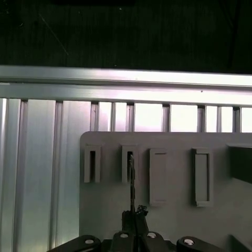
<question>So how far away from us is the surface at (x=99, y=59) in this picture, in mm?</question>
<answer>997 mm</answer>
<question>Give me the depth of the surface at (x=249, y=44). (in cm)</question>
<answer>103.7 cm</answer>
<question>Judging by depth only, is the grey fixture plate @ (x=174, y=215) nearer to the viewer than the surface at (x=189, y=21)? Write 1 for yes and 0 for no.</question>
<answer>1</answer>
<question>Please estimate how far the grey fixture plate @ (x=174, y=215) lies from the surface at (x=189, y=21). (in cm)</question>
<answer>104.3 cm</answer>
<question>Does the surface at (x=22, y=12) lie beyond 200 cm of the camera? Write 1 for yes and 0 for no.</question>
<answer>0</answer>
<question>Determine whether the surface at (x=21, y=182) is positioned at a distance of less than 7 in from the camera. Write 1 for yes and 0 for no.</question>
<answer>0</answer>
